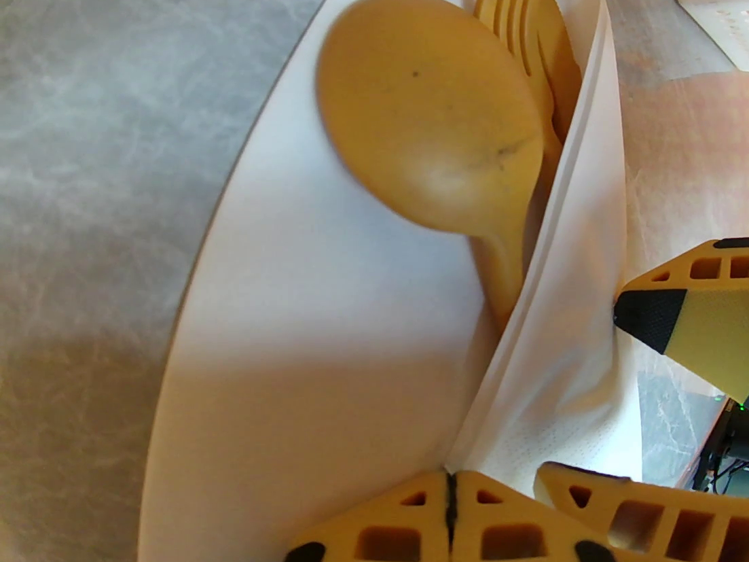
* **jaw alignment to the tan spoon at x=430, y=111 (centimetres):** right 0.4, then up 7.1
* **fingertip plane to the tan spoon at x=430, y=111 (centimetres):** 0.8
